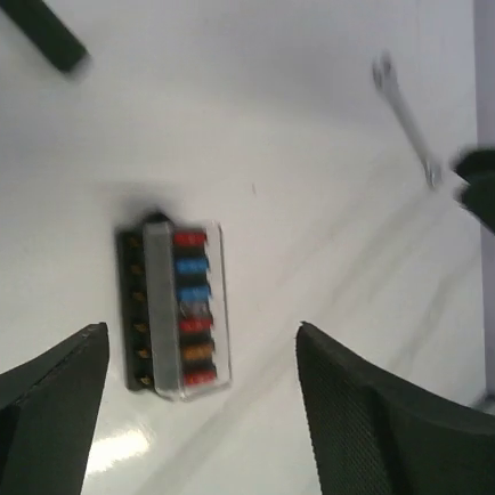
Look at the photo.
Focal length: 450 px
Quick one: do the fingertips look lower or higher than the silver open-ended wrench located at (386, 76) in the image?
The fingertips are lower in the image.
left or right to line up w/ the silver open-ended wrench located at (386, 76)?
Pretty sure it's right.
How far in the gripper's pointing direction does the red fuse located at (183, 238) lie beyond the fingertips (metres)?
0.09 m forward.
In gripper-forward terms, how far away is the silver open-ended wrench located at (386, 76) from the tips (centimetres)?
Still 35 cm.
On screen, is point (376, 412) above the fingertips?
No.
